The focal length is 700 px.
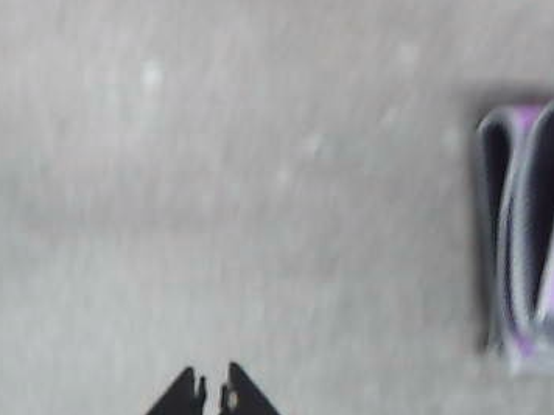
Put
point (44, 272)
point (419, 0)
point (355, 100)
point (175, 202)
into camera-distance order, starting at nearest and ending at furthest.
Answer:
point (44, 272), point (175, 202), point (355, 100), point (419, 0)

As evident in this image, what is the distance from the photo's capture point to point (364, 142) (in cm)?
32.9

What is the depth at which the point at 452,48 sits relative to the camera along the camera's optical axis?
358 millimetres

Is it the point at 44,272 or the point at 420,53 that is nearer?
the point at 44,272

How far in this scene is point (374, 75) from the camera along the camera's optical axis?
0.337 m

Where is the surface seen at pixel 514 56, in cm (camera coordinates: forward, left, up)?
(37.4, -11.9, 7.6)

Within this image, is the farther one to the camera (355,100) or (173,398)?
(355,100)

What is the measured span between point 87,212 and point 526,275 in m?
0.191

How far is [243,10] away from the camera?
31.4 centimetres

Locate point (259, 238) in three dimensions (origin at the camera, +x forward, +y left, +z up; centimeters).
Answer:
(29.9, 0.8, -1.3)

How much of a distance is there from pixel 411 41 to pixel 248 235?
13.0 centimetres

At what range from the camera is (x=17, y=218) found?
258mm

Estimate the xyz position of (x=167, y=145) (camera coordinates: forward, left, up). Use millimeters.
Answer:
(289, 45, 26)

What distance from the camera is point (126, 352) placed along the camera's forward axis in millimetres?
267

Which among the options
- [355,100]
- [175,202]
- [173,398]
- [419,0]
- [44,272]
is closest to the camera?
[173,398]

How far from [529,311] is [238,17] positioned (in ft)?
0.591

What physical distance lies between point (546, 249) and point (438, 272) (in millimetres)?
46

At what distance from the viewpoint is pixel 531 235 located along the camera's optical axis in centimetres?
32.4

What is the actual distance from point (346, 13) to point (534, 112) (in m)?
0.097

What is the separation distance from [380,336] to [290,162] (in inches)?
3.39

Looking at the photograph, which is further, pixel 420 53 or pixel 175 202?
pixel 420 53

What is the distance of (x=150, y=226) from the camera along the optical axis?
280mm

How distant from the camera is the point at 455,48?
35.9cm
